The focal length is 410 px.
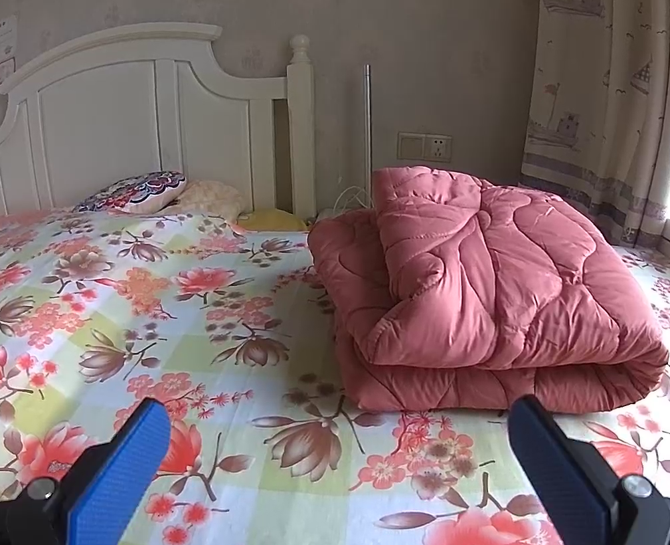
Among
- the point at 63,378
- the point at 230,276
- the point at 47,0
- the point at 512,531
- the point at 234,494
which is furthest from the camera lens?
the point at 47,0

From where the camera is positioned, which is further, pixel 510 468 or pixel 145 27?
pixel 145 27

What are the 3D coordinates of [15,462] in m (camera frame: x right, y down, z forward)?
(-0.243, 0.141, 0.215)

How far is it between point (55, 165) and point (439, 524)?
1685 mm

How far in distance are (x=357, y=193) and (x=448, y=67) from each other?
506 millimetres

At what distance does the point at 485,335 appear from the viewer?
23.6 centimetres

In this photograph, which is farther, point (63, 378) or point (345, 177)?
point (345, 177)

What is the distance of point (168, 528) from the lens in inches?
7.68

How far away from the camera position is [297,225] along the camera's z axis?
3.896 feet

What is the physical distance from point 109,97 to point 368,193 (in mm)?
970

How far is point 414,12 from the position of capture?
1.07 m

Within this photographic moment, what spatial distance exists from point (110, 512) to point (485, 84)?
1.37 metres

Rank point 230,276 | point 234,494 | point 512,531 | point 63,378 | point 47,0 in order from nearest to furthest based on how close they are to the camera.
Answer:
point 512,531, point 234,494, point 63,378, point 230,276, point 47,0

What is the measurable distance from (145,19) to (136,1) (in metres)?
0.09

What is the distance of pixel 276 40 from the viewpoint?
3.732 feet

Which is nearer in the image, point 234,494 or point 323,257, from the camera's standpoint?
point 234,494

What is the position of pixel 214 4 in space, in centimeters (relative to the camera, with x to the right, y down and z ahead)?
(-39.3, -87.8, 109.5)

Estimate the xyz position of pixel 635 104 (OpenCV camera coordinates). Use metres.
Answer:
(0.626, -0.358, 0.634)

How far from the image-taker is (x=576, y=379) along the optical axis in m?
0.26

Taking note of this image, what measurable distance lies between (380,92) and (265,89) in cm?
35.3

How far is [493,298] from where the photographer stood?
0.25 metres

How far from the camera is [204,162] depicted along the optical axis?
1266 millimetres

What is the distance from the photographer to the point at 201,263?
1.803ft
